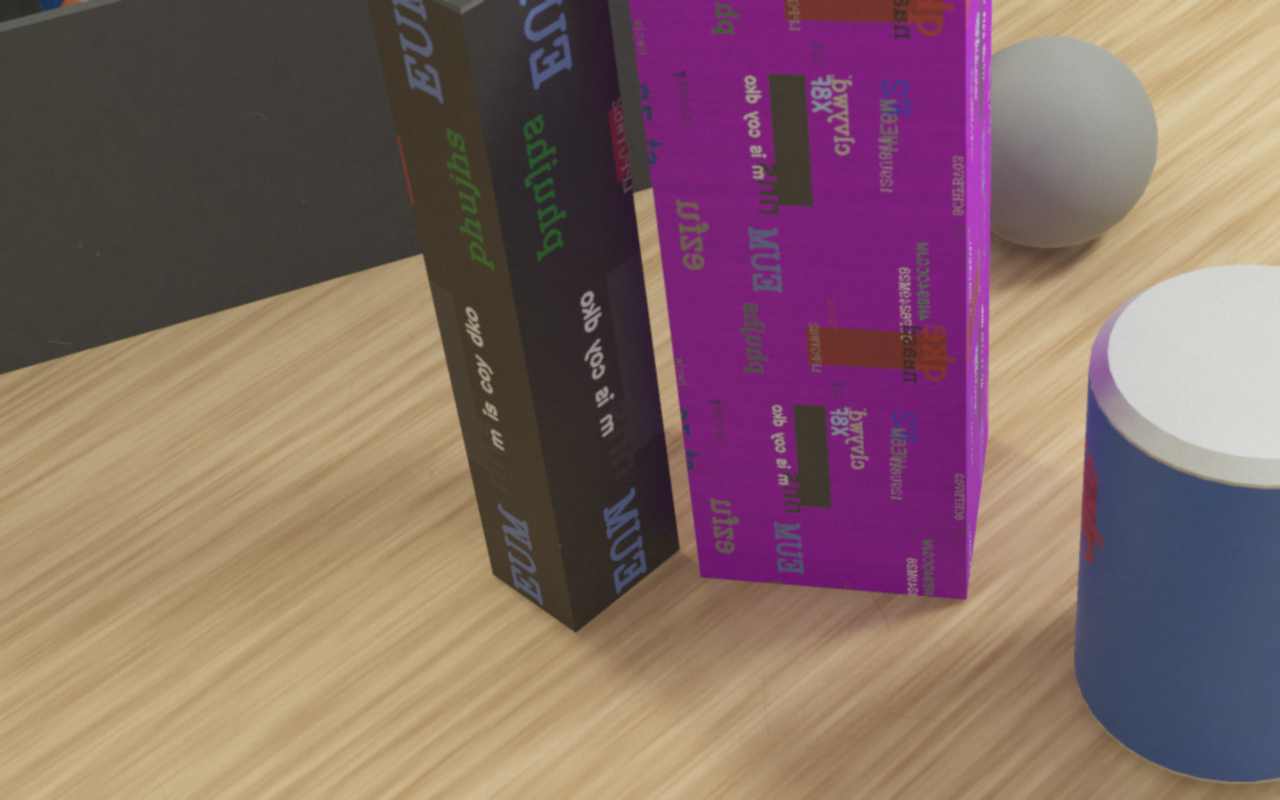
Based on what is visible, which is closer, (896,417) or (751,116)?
(751,116)

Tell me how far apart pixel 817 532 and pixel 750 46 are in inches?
6.03

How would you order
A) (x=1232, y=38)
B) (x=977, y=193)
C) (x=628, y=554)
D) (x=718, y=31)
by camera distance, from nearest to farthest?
(x=718, y=31)
(x=977, y=193)
(x=628, y=554)
(x=1232, y=38)

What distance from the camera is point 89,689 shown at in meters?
0.58

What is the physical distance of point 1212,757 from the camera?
507mm

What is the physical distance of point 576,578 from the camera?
0.56 metres

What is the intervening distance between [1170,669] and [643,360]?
0.501 feet

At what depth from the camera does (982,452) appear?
596 mm

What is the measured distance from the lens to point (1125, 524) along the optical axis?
477 mm

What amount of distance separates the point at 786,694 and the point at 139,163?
0.27m

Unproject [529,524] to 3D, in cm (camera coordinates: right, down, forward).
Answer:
(-2.9, 3.3, 56.0)

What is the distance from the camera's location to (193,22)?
633 mm

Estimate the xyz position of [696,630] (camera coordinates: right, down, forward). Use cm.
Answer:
(1.5, 6.3, 57.3)

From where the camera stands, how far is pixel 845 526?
561mm

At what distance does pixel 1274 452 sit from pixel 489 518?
0.722 ft

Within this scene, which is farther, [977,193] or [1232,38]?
[1232,38]

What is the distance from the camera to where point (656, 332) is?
66.9cm

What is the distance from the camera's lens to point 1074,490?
0.60 m

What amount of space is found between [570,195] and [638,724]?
14.5 cm

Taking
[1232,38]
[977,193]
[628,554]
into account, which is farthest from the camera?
[1232,38]

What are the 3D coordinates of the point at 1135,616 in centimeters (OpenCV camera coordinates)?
(11.6, 5.1, 49.1)

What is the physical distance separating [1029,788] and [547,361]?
160 mm
